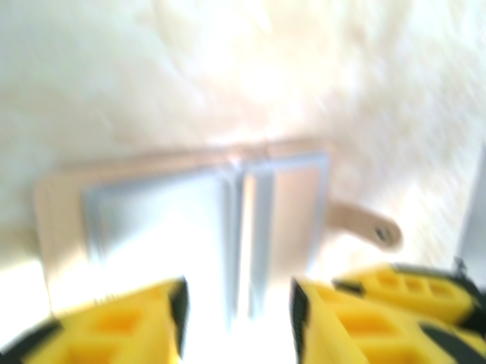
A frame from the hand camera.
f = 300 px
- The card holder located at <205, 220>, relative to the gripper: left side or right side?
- Left
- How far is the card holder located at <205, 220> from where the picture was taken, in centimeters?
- About 14.2cm
